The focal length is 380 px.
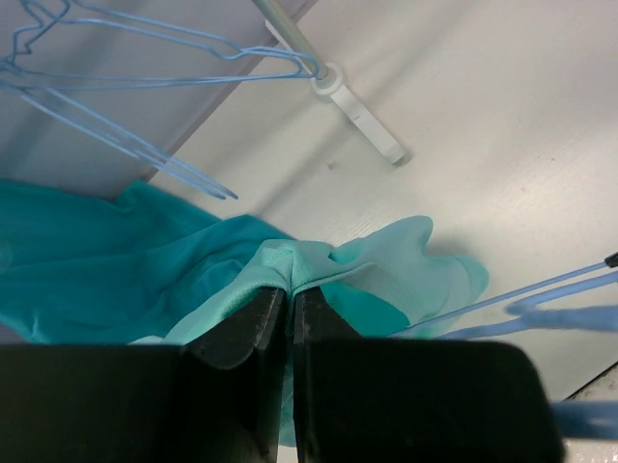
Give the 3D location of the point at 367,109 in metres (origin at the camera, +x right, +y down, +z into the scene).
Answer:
(0.100, -0.205, 0.605)

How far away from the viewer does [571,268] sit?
46.9 centimetres

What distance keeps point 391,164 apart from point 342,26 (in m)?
0.273

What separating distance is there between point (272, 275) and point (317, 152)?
0.524 meters

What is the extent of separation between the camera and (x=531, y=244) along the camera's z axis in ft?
1.605

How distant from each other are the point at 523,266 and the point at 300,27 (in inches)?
21.55

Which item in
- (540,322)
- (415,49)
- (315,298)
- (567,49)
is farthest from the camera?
(415,49)

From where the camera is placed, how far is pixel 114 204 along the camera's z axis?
2.407ft

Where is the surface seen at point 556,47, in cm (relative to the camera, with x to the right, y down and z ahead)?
(34.8, -26.2, 51.6)

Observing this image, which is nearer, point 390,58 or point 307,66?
point 307,66

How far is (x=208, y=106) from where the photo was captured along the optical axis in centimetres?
73.0

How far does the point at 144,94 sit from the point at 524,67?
1.963ft

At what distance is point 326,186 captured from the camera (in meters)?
0.610

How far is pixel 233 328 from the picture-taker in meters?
0.090

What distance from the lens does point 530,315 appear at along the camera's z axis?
0.482 meters

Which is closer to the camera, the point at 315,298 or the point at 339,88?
the point at 315,298

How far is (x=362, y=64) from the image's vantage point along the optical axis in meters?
0.623

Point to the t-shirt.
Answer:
[385, 280]
